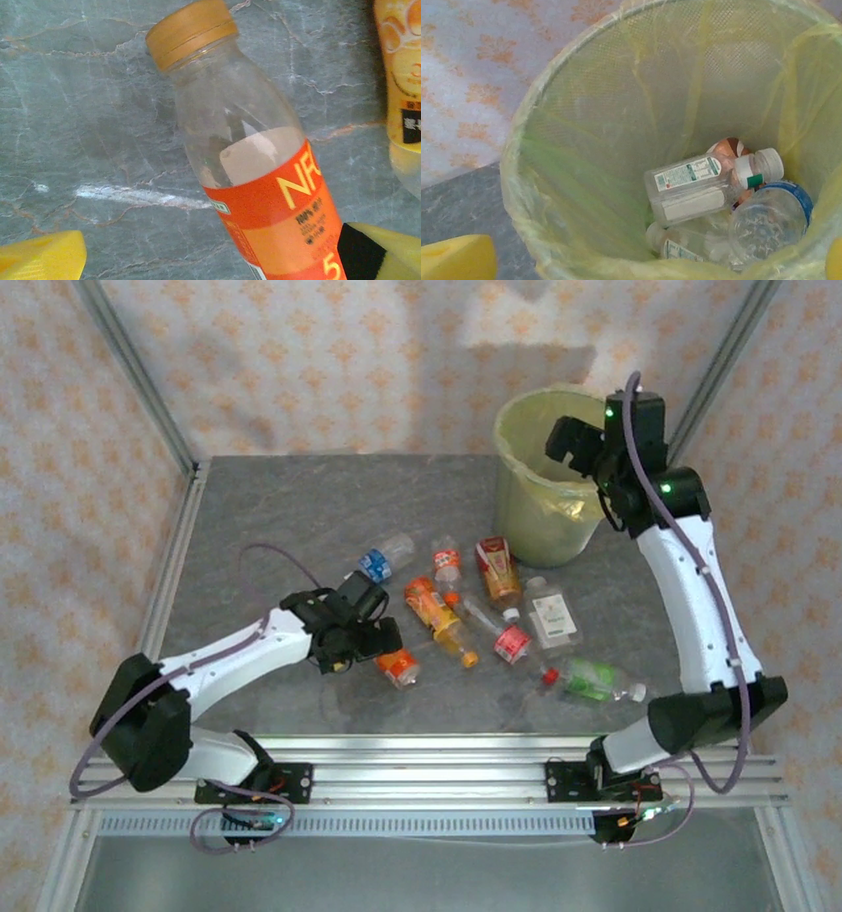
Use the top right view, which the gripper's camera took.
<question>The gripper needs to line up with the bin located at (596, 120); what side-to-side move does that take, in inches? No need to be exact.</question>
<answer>left: 3 in</answer>
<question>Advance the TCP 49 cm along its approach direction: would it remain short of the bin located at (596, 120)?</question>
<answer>no</answer>
